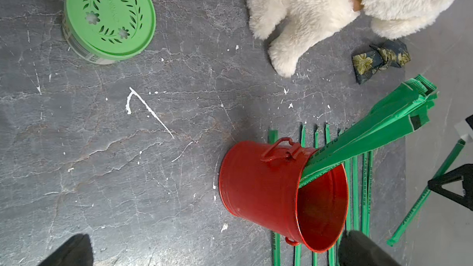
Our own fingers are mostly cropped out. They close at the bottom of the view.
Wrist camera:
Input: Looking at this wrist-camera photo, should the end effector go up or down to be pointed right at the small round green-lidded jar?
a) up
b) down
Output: a
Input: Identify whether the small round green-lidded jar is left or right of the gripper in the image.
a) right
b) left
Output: b
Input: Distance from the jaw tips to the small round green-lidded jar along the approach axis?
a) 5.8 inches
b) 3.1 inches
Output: a
